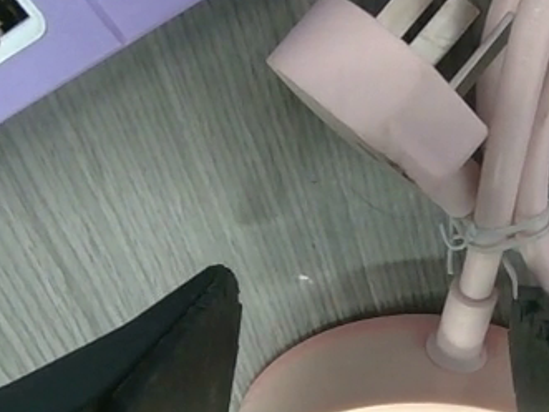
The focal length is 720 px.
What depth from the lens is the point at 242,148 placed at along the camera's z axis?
6.04 inches

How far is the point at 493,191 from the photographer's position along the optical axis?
0.121 metres

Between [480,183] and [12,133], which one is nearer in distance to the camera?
[480,183]

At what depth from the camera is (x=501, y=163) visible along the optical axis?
4.66 inches

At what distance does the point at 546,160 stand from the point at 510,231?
0.015m

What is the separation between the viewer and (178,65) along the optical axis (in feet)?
0.477

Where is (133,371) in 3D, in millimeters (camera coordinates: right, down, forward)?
(-18, 22, 97)

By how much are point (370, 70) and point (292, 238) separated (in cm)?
6.1

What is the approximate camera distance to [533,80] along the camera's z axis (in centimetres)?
11.2

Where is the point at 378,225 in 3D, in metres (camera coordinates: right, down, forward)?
(0.024, 0.004, 0.158)

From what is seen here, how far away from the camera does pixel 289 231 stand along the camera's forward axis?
0.163 meters

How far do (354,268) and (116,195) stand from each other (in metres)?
0.055

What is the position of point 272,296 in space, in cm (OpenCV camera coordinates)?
(0.0, 2.2, 17.4)

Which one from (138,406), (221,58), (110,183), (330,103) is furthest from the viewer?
(110,183)

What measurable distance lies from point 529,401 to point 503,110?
4.9 centimetres

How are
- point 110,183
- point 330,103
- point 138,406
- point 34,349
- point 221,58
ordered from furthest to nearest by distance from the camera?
point 34,349, point 110,183, point 221,58, point 330,103, point 138,406

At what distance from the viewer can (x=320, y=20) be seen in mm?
112

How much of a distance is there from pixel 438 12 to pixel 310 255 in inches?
2.52

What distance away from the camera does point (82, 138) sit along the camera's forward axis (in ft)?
0.520

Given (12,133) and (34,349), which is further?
(34,349)

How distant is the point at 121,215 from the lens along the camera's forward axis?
16.8 centimetres
